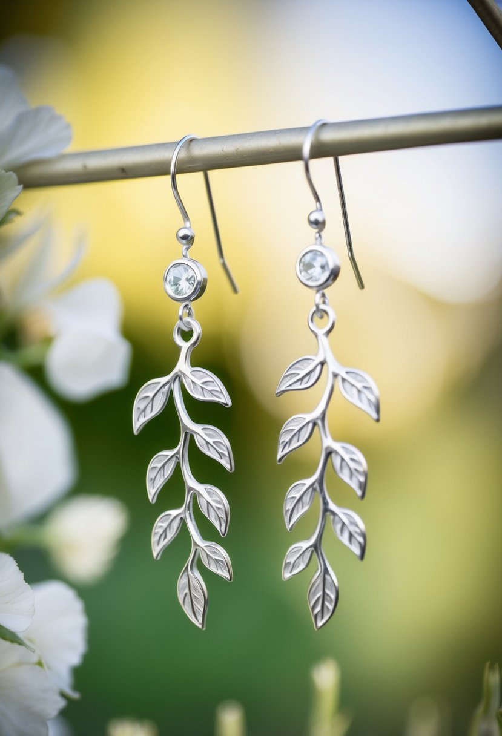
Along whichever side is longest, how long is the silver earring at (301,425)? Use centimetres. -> About 5.6cm
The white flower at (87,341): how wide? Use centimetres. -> About 1.1cm
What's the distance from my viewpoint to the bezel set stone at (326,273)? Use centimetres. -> About 11.2cm
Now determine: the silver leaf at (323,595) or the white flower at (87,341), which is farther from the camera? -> The white flower
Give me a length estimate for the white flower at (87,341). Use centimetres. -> About 1.7cm
